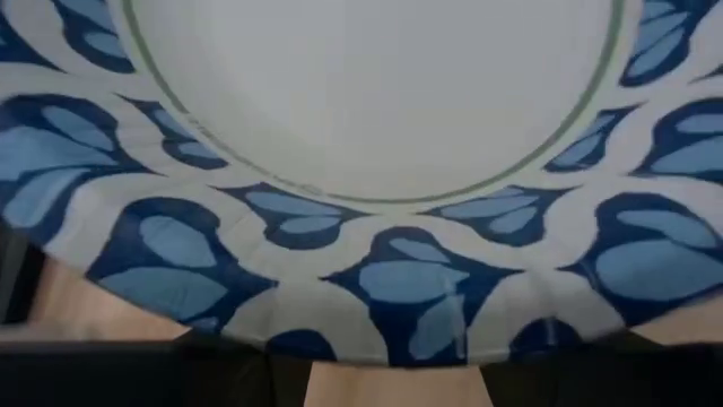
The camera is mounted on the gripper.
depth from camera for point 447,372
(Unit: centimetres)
17.7 cm from the camera.
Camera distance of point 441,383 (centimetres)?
Around 17.8 cm.
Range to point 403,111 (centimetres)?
Somewhere near 14.0 cm.
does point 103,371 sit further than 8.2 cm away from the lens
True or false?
false
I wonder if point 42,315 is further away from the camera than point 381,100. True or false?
true
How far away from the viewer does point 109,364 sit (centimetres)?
3.4 cm, roughly.
